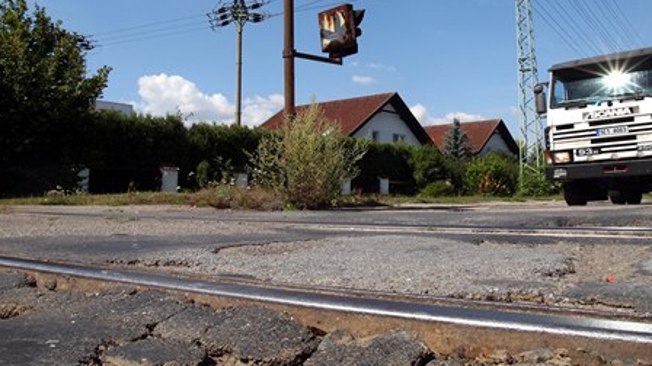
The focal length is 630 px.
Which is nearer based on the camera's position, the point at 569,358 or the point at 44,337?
the point at 569,358

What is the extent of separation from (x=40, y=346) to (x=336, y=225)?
4.73 metres

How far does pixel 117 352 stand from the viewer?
217 cm

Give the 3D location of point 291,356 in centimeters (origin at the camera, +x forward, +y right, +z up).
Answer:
(205, -11, -56)

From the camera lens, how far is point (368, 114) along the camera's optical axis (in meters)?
38.7

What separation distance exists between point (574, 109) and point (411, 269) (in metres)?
8.86

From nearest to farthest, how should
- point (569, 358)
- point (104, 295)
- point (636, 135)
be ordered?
point (569, 358), point (104, 295), point (636, 135)

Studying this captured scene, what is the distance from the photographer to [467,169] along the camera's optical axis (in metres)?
30.1

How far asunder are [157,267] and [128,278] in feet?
2.27

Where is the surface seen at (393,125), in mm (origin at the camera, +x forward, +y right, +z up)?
(41198, 4424, 3749)

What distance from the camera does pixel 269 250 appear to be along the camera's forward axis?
4737 mm

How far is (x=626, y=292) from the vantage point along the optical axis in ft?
9.07

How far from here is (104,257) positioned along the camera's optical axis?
14.4 ft

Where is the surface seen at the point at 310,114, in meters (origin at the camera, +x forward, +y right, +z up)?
(12.46, -0.30, 1.36)

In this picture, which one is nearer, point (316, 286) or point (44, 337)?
point (44, 337)

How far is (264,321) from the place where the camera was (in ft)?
7.72

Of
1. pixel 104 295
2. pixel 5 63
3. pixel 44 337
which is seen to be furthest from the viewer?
pixel 5 63

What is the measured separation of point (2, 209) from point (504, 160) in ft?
83.5

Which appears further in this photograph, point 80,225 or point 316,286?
point 80,225

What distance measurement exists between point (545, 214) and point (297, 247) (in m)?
4.68

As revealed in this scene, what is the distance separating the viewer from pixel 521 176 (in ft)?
95.0

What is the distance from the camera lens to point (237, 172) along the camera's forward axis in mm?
23279

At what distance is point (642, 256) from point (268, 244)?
2.72 m
